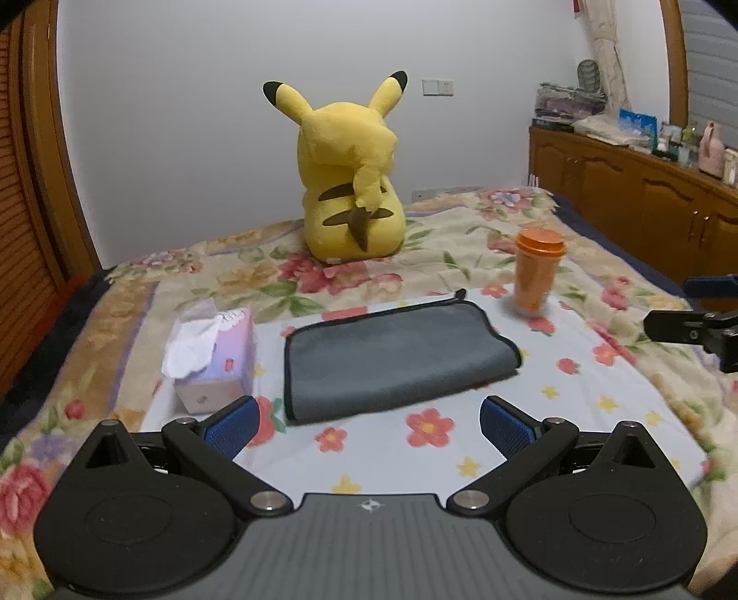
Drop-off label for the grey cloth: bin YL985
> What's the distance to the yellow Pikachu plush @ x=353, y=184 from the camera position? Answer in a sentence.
I'd say 69.1 cm.
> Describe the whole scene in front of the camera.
A bed with a floral cover has a white printed cloth spread over it, holding a folded grey cloth, a tissue box and an orange lidded cup. A yellow Pikachu plush sits at the back, facing the wall. Black gripper parts show at the bottom of the view, and a cluttered wooden cabinet stands on the right.
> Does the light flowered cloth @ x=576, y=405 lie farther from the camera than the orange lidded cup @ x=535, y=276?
no
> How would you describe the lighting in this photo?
Soft, even indoor light
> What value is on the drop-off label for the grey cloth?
The label's value is YL985.
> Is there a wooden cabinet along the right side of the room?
Yes, a brown wooden cabinet stands on the right.
